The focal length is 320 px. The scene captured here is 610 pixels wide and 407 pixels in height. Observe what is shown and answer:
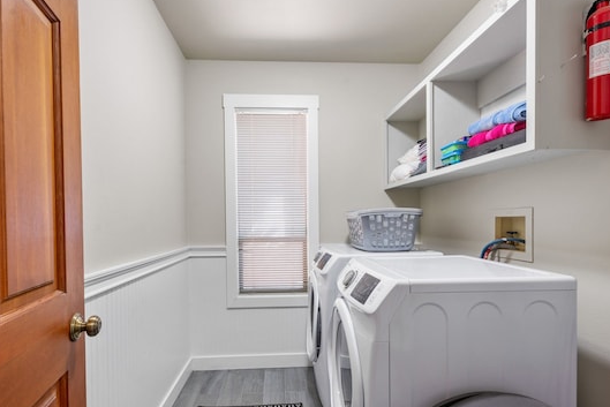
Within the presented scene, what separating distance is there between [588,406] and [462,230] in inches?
40.7

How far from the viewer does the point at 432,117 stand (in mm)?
1768

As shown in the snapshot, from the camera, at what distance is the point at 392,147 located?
2.64 metres

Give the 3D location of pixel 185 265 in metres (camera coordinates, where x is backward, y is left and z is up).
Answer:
(-2.39, 0.92, -0.48)

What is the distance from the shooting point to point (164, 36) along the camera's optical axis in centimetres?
205

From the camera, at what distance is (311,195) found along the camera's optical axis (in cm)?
258

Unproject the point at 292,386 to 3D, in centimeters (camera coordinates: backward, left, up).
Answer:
(-219, 9, -129)

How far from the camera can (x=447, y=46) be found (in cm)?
227

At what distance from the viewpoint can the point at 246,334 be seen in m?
2.50

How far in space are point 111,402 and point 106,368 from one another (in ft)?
0.54

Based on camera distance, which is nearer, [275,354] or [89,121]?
[89,121]

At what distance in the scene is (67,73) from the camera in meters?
0.80

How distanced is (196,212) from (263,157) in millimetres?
694

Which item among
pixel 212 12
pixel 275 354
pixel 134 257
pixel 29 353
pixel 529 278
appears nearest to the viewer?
pixel 29 353

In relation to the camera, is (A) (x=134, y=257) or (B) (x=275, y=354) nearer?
(A) (x=134, y=257)

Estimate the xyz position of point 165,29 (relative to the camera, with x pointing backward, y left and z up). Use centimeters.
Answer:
(-207, 89, 110)

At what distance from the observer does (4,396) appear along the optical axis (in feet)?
1.77

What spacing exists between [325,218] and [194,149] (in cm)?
118

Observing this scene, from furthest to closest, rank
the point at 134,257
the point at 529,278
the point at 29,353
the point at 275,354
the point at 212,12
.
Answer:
the point at 275,354 → the point at 212,12 → the point at 134,257 → the point at 529,278 → the point at 29,353

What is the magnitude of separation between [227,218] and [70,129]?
175 cm

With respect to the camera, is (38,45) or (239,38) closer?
(38,45)

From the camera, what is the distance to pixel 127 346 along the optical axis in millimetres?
1392

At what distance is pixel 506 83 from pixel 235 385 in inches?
96.0
